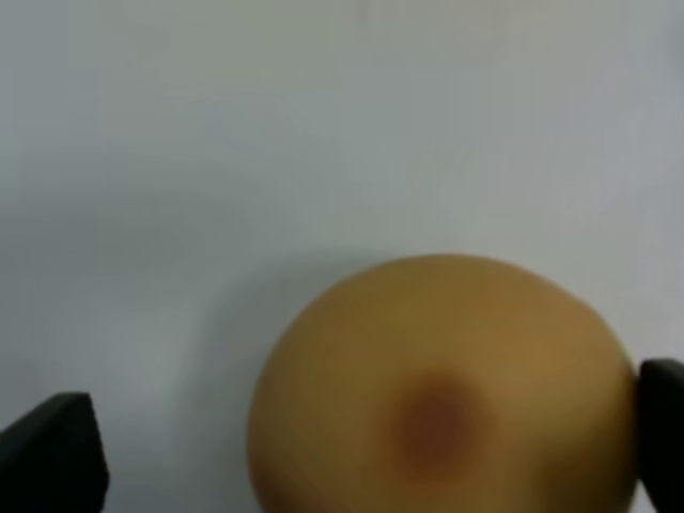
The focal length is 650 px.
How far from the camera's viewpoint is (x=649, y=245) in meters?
0.154

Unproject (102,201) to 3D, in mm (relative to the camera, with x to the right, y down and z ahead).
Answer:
(-58, -12, 160)

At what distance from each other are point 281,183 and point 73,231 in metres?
0.052

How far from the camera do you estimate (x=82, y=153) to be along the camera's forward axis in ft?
0.533

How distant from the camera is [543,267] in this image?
0.505ft

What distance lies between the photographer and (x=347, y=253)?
6.02 inches

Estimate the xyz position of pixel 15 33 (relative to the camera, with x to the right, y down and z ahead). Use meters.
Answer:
(-0.084, -0.056, 0.169)

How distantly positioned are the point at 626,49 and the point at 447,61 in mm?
45

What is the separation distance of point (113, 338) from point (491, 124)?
104 millimetres

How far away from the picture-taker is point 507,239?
15.6cm

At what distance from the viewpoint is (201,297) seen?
0.153 metres

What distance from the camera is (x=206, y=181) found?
0.158 meters

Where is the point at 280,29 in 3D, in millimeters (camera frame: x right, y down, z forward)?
(-15, -56, 164)

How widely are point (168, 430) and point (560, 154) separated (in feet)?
0.372

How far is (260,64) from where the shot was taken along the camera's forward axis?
16.3 cm

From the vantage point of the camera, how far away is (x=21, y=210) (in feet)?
0.526

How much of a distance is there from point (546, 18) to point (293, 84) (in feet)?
0.217

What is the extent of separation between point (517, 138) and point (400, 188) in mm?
32
